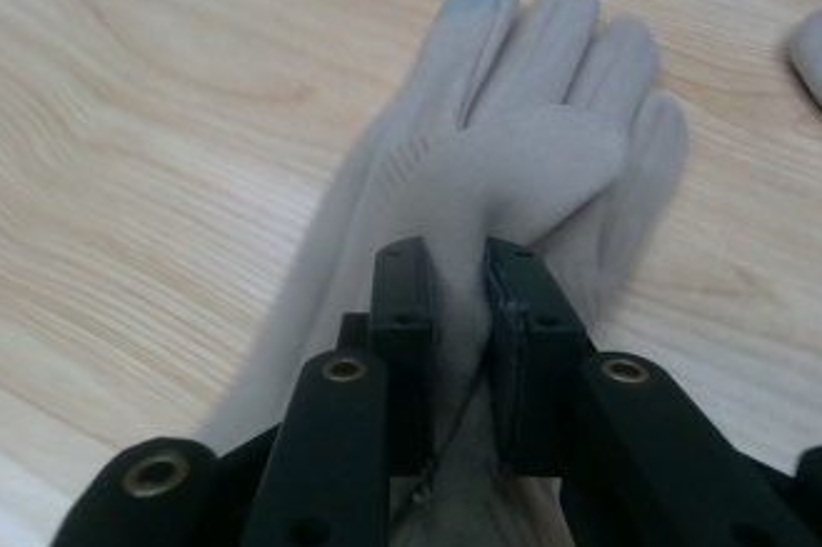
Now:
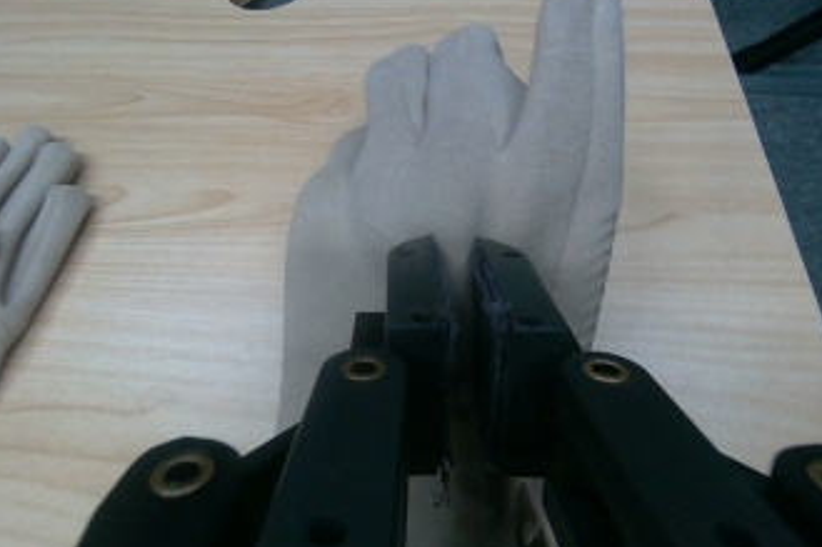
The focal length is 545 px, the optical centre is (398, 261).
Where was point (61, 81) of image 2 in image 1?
out of view
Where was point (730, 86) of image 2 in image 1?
out of view
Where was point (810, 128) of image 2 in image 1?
out of view
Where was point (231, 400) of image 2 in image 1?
out of view
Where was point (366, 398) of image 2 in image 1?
on the gripper
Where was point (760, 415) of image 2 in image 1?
out of view
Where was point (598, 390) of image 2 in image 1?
on the gripper
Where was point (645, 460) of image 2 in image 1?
on the gripper
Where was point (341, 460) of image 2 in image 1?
on the gripper
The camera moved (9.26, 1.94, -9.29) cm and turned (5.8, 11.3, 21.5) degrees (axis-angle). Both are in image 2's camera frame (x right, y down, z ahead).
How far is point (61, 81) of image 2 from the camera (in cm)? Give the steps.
Match in image 1: out of view, so can't triangulate
Estimated depth: about 28.9 cm
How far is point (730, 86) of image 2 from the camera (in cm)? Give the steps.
Match in image 1: out of view, so can't triangulate
Estimated depth: about 25.3 cm
